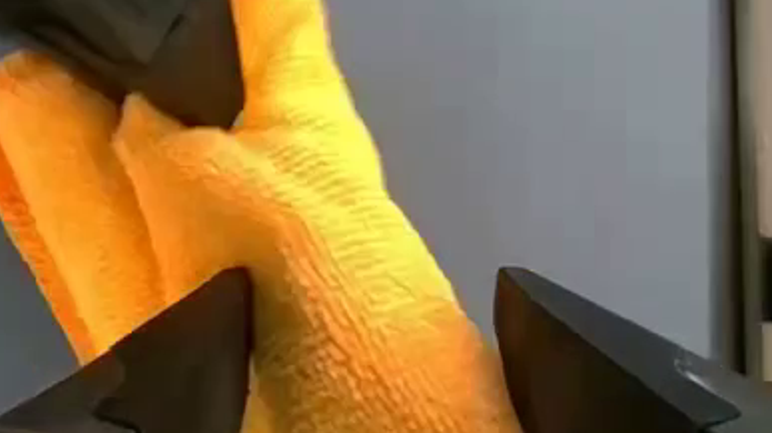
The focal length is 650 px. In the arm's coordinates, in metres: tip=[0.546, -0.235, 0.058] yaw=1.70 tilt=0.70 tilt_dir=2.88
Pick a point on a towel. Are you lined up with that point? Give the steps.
Towel: pixel (328, 320)
Where the gripper would land if it went straight down: (372, 300)
Offset right in the picture ≈ -0.010 m
Offset up in the picture ≈ -0.004 m
Picture right, in the arm's axes = (cos(yaw), sin(yaw)) = (cos(1.70), sin(1.70)) = (-0.129, 0.992)
Picture up, in the arm's axes = (-sin(yaw), cos(yaw)) = (-0.992, -0.129)
Move = offset right · picture right + offset up · picture up = -0.010 · (-0.129, 0.992) + (-0.004) · (-0.992, -0.129) = (0.005, -0.009) m
Goal = tip + move = (0.546, -0.235) + (0.005, -0.009) = (0.551, -0.244) m
Length of the move = √(0.005² + (-0.009)²) = 0.010 m
Lined up (within 0.02 m)? 0.010 < 0.02, so yes
